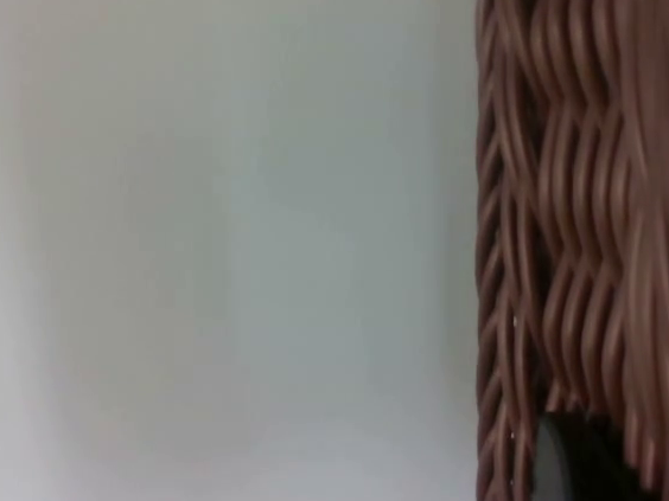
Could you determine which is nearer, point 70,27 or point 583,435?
point 583,435

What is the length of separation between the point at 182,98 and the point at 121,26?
0.03 meters

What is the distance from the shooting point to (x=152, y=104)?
255 millimetres

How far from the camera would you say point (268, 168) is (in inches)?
10.80

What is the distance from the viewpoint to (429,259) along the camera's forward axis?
0.31 m

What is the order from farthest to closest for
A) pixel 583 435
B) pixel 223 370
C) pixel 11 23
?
pixel 223 370 → pixel 11 23 → pixel 583 435

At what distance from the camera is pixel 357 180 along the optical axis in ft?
0.94

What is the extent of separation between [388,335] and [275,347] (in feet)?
0.16

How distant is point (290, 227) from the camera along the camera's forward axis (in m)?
0.28

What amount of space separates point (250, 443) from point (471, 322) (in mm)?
108

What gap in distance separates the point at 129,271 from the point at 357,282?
0.292 feet

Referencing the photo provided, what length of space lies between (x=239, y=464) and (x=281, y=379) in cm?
3.7

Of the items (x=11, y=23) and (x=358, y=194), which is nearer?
(x=11, y=23)

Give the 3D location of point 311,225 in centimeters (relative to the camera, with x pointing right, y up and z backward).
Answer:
(-0.9, 1.0, -28.3)

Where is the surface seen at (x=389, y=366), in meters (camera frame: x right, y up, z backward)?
(0.023, -0.049, -0.303)

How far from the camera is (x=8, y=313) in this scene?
244mm

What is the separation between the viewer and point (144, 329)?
0.860 ft

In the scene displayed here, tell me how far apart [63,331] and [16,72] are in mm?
87

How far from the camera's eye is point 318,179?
0.28 metres

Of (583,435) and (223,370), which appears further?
(223,370)

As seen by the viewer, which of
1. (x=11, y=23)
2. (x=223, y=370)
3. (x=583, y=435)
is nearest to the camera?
(x=583, y=435)

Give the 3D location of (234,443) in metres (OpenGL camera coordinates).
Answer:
(-0.039, -0.075, -0.281)

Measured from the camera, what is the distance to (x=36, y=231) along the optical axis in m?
0.24
